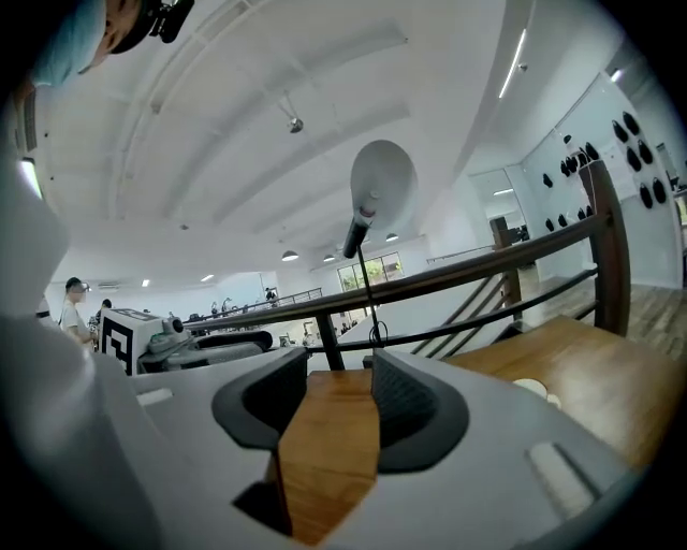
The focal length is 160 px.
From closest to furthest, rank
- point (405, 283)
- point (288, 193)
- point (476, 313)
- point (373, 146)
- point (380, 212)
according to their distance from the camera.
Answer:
point (373, 146)
point (380, 212)
point (405, 283)
point (476, 313)
point (288, 193)

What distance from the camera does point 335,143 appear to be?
2.90 m

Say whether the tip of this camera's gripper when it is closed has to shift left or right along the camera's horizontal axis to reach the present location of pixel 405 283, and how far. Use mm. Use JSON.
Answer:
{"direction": "right", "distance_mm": 257}

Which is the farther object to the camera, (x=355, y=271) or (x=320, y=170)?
(x=355, y=271)

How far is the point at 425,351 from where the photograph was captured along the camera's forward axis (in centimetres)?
189.3

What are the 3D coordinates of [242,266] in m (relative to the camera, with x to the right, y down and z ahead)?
(-3.981, -0.209, 5.996)

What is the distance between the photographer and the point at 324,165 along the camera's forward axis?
3508mm

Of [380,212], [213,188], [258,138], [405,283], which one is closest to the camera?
[380,212]

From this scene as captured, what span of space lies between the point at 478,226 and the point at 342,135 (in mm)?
3227

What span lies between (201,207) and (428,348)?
5.80m

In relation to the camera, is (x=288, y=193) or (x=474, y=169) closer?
(x=474, y=169)

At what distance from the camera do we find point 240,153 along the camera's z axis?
2.42 metres

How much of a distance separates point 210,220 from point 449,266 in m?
5.85

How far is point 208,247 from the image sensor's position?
4.92 metres

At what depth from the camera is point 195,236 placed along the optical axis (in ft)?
13.81

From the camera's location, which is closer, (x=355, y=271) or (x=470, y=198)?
(x=470, y=198)

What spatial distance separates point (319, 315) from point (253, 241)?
20.839 feet

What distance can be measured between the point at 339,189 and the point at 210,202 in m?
3.64

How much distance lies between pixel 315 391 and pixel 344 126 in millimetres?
3843

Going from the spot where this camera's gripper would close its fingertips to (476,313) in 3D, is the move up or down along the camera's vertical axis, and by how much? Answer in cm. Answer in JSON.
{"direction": "down", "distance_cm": 47.0}

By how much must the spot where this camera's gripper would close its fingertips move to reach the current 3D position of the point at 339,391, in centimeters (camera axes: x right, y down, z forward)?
(0.6, 36.1, 37.9)

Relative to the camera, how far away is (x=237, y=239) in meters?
5.39

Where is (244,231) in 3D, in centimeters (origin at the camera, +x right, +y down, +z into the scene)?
(-347.8, -147.5, 529.2)

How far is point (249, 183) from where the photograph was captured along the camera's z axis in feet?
10.87

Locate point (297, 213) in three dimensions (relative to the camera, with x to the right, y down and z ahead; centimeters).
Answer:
(-142.5, -199.2, 520.0)

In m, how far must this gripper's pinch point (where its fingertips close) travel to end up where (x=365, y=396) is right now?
0.48

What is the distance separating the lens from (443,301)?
192.5 cm
